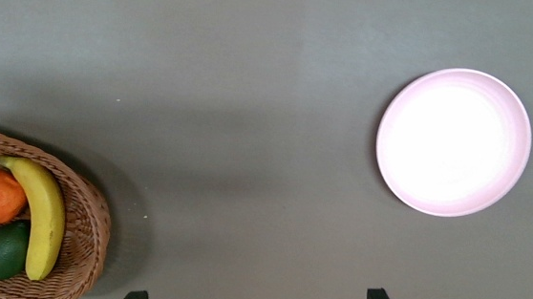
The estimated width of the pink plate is 20.0 cm.
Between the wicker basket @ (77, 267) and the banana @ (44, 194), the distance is 13.2 cm.
